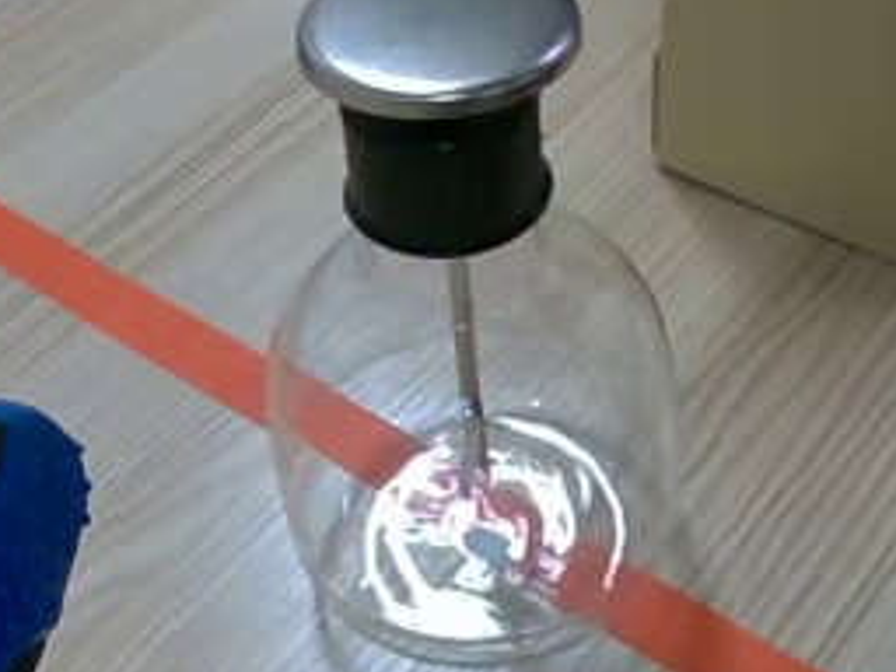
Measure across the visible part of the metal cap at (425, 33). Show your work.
Physical size ~ 4.8 cm
Endpoints: (299, 33), (579, 33)
Apparent size = 579 - 299 = 280 px
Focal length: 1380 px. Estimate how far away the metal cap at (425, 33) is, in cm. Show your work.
Depth = focal length * physical size / apparent size = 1380 * 4.8 / 280 = 23.7 cm
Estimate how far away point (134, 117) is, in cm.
47.4
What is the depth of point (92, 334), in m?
0.408
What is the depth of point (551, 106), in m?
0.462
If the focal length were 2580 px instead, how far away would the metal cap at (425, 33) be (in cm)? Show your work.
Depth = focal length * physical size / apparent size = 2580 * 4.8 / 280 = 44.2 cm
